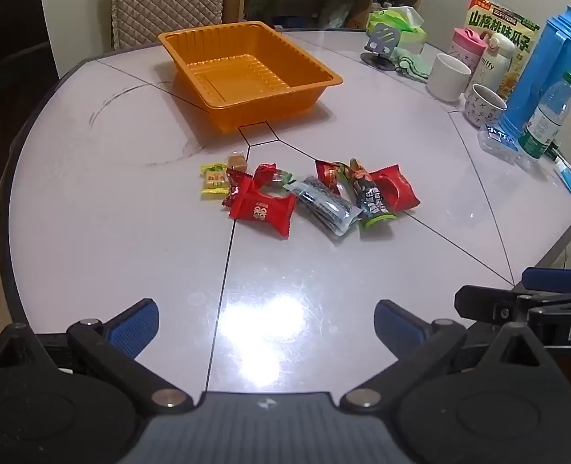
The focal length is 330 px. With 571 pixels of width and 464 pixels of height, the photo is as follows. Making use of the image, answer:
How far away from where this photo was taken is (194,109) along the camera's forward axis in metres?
0.476

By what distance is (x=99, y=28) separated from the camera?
1088 millimetres

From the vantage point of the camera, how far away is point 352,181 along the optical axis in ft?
1.342

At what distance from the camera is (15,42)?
177.0 cm

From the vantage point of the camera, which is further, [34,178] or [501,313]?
[34,178]

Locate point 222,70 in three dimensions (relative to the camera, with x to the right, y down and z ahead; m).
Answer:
(-0.113, -0.298, 0.555)

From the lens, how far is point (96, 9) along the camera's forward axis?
1.008m

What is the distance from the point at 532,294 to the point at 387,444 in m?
0.136

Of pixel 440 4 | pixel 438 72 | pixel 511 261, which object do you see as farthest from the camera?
pixel 440 4

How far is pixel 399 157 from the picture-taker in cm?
48.4

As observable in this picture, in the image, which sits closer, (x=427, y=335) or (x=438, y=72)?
(x=427, y=335)

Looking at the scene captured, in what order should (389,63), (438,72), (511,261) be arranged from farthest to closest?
1. (389,63)
2. (438,72)
3. (511,261)

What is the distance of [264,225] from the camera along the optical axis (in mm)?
373

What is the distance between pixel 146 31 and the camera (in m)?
1.010

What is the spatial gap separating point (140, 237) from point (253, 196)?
0.132 metres

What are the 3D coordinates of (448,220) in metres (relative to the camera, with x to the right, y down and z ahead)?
(0.229, -0.014, 0.427)

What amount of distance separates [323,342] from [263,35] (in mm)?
556

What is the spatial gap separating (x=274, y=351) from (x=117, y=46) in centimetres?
123.4

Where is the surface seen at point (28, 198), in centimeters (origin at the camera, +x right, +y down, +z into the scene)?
(-33.6, -4.1, 33.8)

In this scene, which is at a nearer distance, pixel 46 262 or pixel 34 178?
pixel 46 262

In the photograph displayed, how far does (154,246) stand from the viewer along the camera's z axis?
33.6cm

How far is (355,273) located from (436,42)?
1.461m

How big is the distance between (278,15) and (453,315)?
5.156ft
